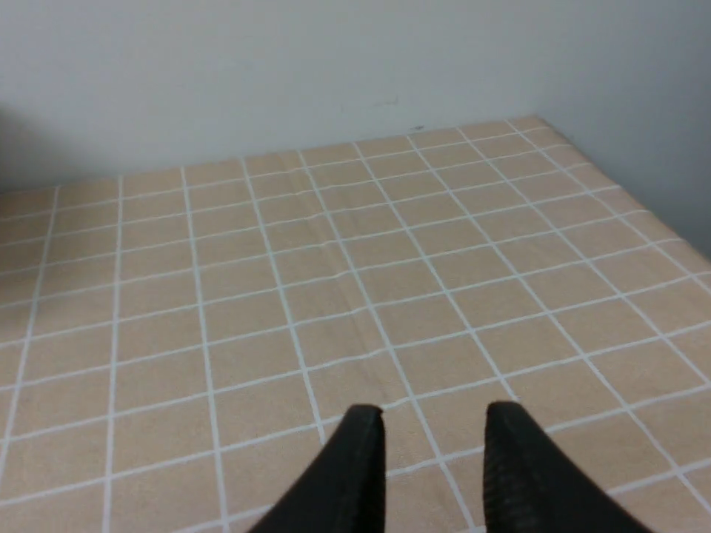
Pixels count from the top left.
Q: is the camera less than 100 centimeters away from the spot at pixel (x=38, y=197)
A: Yes
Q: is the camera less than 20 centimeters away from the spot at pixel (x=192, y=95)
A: No
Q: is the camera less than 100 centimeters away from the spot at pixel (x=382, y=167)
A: Yes
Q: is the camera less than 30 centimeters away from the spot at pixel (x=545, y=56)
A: No
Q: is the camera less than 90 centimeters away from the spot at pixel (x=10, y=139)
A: Yes
